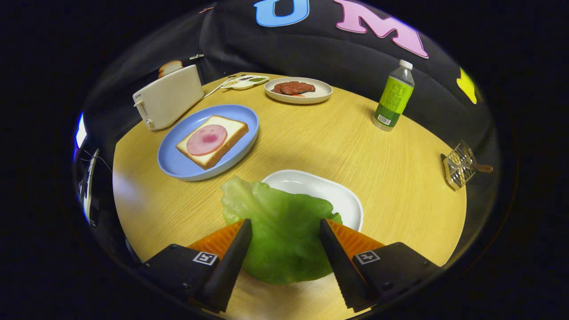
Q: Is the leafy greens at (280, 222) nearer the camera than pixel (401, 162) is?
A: Yes
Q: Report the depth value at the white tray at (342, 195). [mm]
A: 177 mm
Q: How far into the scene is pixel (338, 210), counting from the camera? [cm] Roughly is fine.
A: 17 cm
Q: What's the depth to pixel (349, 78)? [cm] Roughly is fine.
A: 43 cm
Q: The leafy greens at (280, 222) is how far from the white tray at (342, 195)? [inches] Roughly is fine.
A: 4 in
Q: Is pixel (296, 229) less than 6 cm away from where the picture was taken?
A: No
